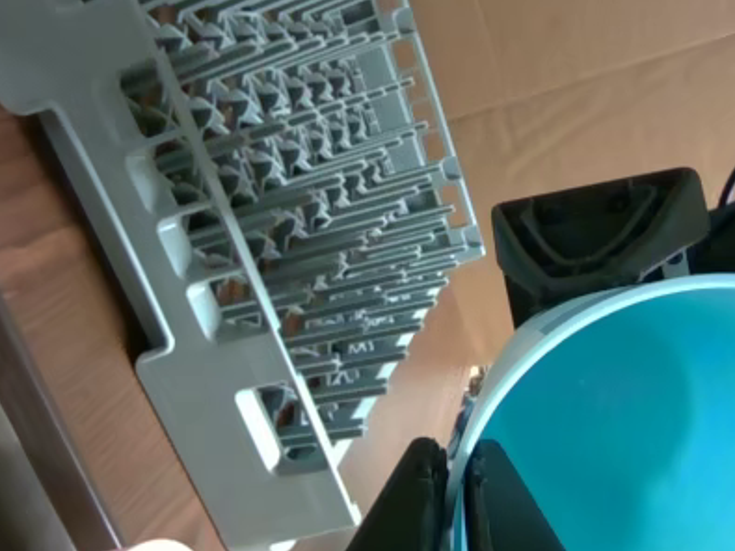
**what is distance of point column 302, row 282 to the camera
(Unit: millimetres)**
467 millimetres

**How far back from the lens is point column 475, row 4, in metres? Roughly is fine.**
0.78 metres

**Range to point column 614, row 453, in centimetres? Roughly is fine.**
13 centimetres

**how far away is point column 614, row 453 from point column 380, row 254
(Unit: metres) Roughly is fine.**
0.50 metres

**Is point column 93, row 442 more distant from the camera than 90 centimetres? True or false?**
False

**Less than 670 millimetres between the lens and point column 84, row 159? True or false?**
True

